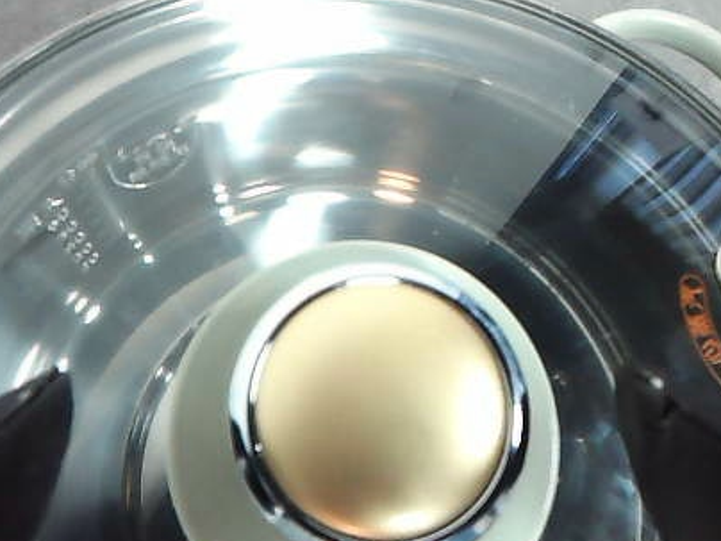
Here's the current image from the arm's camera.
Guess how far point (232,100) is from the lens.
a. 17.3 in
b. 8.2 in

b

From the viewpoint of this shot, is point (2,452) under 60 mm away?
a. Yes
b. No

b

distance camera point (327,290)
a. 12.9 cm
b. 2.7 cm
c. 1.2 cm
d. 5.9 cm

a

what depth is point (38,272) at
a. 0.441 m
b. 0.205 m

b

